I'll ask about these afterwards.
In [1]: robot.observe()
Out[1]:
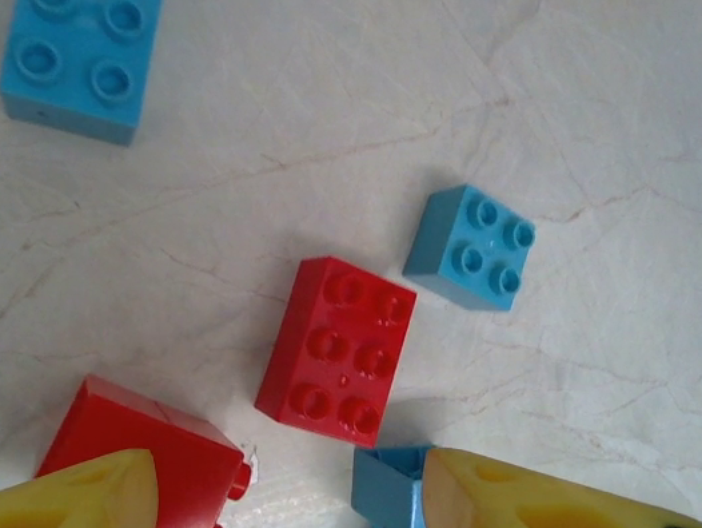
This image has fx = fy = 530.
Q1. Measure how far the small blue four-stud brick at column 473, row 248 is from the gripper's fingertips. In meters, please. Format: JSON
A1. {"answer_m": 0.099}

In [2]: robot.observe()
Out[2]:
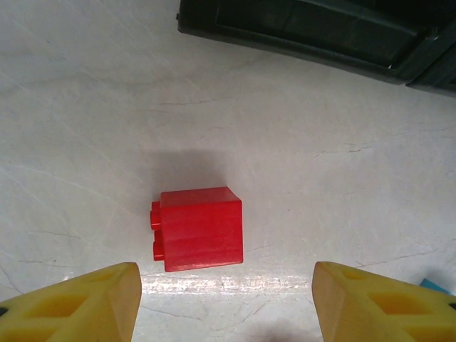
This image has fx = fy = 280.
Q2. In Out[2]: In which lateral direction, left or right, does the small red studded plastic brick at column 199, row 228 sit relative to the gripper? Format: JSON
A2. {"answer": "left"}

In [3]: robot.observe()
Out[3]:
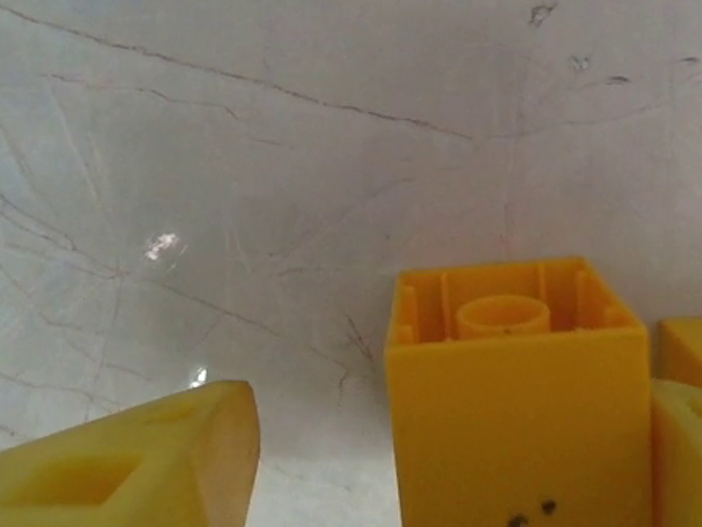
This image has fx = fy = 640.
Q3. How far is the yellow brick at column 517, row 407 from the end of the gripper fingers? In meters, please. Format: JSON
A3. {"answer_m": 0.021}

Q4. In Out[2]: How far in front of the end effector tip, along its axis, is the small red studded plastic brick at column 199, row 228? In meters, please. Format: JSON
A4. {"answer_m": 0.037}

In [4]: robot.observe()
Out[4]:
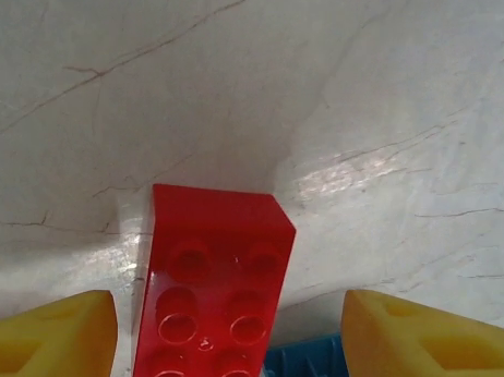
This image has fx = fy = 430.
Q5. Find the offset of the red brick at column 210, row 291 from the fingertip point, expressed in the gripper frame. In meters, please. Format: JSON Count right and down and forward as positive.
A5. {"right_m": -0.004, "down_m": -0.002, "forward_m": 0.004}

